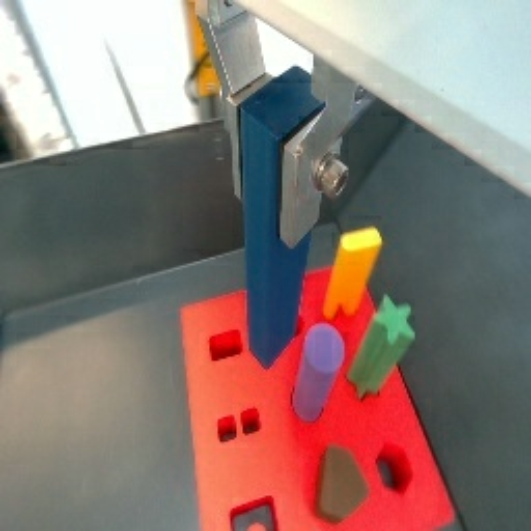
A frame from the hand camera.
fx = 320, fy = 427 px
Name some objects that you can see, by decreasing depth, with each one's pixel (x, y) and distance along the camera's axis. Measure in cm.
red board with holes: [252, 451]; 32.1 cm
yellow block: [357, 252]; 31.2 cm
green star-shaped block: [388, 334]; 26.8 cm
brown block: [343, 488]; 26.2 cm
purple cylinder: [322, 359]; 25.8 cm

